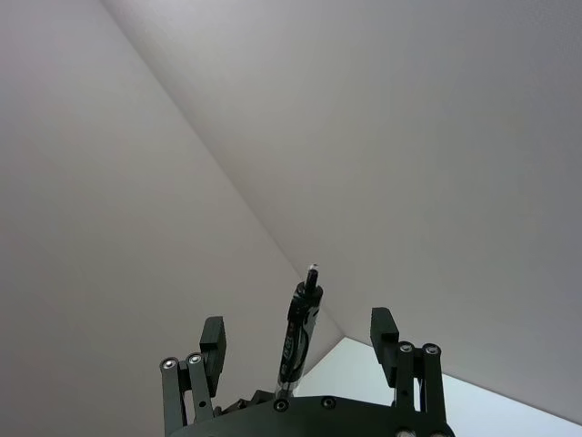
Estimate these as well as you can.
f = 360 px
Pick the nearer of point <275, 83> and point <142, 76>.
point <275, 83>

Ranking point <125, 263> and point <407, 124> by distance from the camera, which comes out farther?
point <125, 263>

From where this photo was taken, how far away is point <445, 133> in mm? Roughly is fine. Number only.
293

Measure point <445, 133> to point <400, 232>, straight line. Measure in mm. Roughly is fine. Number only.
160

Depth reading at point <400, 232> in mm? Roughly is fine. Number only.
428

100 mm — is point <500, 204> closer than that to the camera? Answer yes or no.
no

